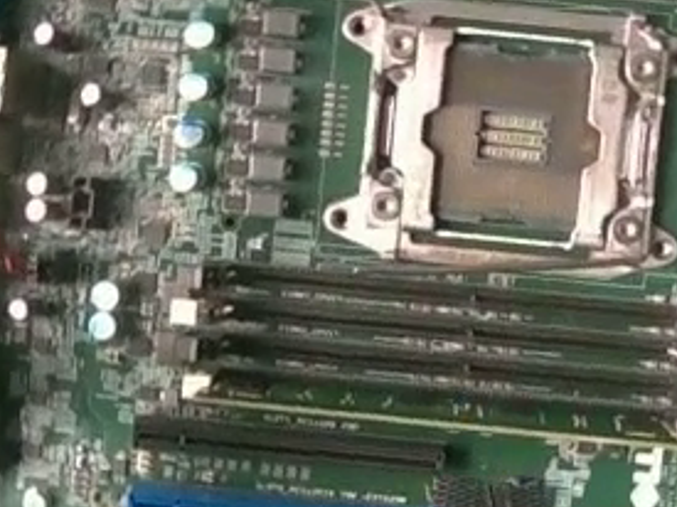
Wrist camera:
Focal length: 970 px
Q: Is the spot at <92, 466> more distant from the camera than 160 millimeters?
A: Yes
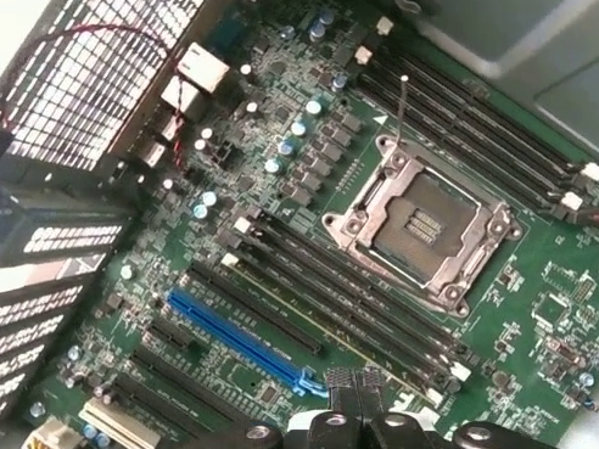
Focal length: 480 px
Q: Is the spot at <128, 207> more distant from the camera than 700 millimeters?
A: No
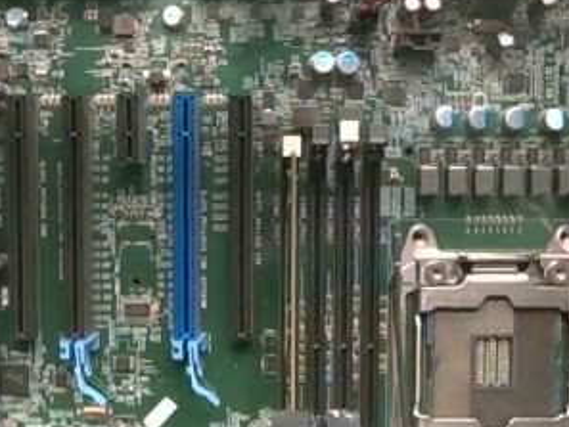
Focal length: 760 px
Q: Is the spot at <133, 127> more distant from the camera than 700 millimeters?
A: No
